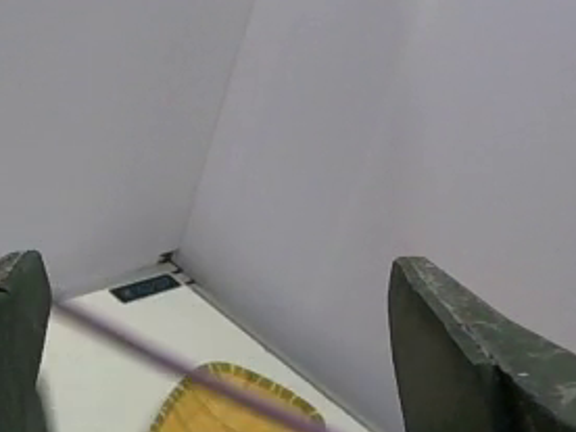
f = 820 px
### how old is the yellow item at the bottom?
Can't tell from the photo.

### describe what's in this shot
Two dark, worn gripper fingers frame a white surface in a corner between pale walls, with a yellow item that has a patterned edge, a small dark label and a blurry purplish strip across the front.

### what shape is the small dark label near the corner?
It's a rectangle, seen at an angle.

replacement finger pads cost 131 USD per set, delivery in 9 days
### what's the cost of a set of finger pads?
A set costs 131 USD.

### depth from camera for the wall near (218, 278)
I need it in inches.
~47 inches

